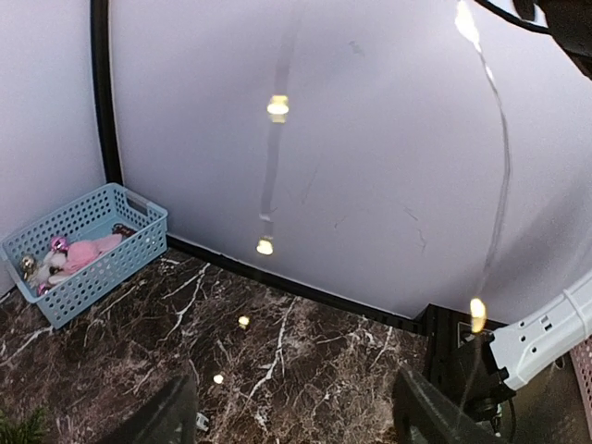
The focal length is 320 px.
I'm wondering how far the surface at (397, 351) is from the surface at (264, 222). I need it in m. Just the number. 0.322
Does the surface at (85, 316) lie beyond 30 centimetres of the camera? yes
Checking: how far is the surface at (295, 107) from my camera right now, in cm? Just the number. 44.9
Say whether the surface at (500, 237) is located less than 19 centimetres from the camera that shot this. no
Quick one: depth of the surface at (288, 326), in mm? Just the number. 476
